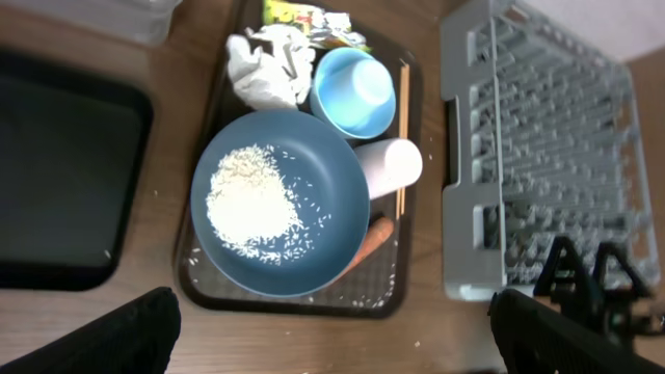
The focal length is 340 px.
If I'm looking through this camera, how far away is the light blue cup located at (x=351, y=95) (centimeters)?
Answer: 38.5
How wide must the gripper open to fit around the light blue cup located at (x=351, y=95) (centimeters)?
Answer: 11.7
